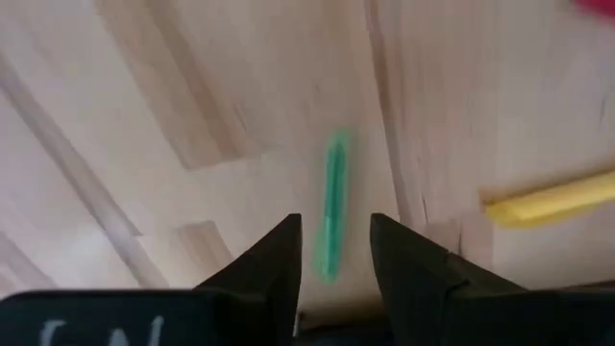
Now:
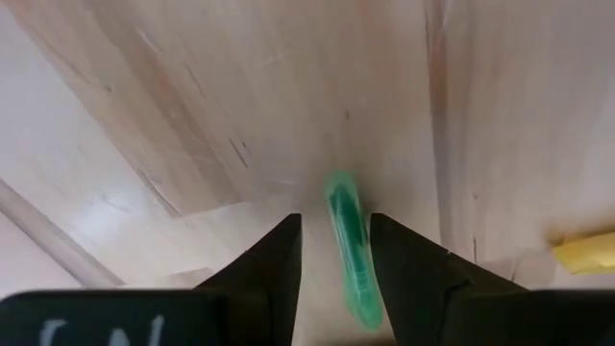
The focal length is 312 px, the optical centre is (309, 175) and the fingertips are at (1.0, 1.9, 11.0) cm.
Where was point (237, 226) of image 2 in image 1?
[237, 180]
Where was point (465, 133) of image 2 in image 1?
[405, 107]
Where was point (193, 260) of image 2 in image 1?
[199, 212]
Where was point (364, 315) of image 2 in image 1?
[323, 268]
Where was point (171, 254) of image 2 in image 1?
[182, 205]
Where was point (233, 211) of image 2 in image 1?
[234, 167]
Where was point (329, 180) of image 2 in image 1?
[307, 141]
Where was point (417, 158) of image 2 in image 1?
[372, 125]
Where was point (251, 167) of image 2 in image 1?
[249, 130]
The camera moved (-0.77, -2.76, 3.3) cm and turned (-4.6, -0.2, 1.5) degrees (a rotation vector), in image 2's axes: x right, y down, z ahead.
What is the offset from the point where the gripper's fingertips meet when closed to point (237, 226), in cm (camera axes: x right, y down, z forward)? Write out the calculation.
Same point in image 1: (237, 180)
Lens distortion: small
Corrected for the turn = (237, 180) rotated by (4.6, 0.2, -1.5) degrees = (238, 157)
Parallax in y = 157 - 226 = -69 px
Pixels from centre = 157 - 175 = -18 px
Depth = (focal length × move down - pixels from centre × move ahead) / parallax = (312 × (-2.76) - (-18) × 3.3) / (-69) = (-861.12 - (-59.4)) / (-69) = -801.72 / (-69) = 11.6 cm
Right of the camera = (x - centre x) × depth / focal length = (237 - 309) × 11.6 / 312 = -2.7 cm
Down from the camera = (y - centre y) × depth / focal length = (226 - 175) × 11.6 / 312 = 1.9 cm
Offset = (right, down, depth) - fingertips = (-2.7, 1.9, 11.6) - (1.0, 1.9, 11.0) = (-3.7, 0.0, 0.6) cm
If I closed now, would that point be between the fingertips? maybe
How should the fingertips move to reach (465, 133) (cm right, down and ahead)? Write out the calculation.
Same point in image 1: (405, 107)
Lens distortion: small
Corrected for the turn = (405, 107) rotated by (4.6, 0.2, -1.5) degrees = (406, 78)
Parallax in x = 406 - 465 = -59 px
Pixels from centre = 406 - 309 = 97 px
Depth = (focal length × move right - pixels from centre × move ahead) / parallax = (312 × (-0.77) - 97 × 3.3) / (-59) = (-240.24 - 320.1) / (-59) = -560.34 / (-59) = 9.5 cm
Right of the camera = (x - centre x) × depth / focal length = (465 - 309) × 9.5 / 312 = 4.8 cm
Down from the camera = (y - centre y) × depth / focal length = (133 - 175) × 9.5 / 312 = -1.3 cm
Offset = (right, down, depth) - fingertips = (4.8, -1.3, 9.5) - (1.0, 1.9, 11.0) = (3.8, -3.2, -1.5) cm
If I closed now, would that point be between the fingertips? no
